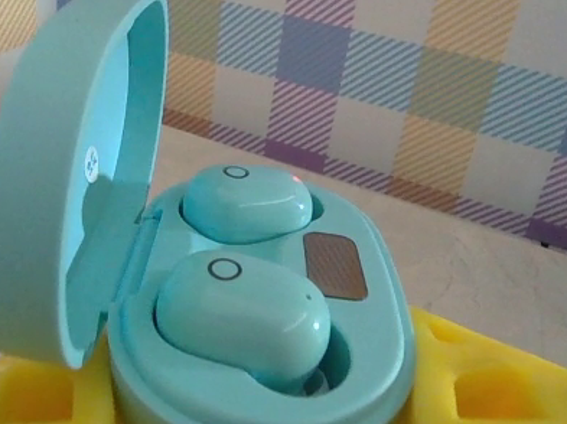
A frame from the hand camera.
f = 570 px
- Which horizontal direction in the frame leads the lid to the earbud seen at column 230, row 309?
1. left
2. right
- 2
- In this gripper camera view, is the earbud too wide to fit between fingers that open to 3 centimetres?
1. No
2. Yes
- 1
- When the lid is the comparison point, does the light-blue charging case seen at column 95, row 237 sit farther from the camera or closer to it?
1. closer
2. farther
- 2
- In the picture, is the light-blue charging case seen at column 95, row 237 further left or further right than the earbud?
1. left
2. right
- 1
